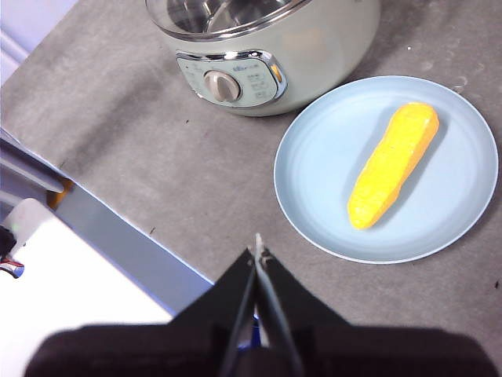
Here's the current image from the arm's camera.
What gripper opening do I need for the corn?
approx. 3.7 cm
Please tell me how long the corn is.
approx. 13.2 cm
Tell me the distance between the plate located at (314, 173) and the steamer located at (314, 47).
approx. 12.5 cm
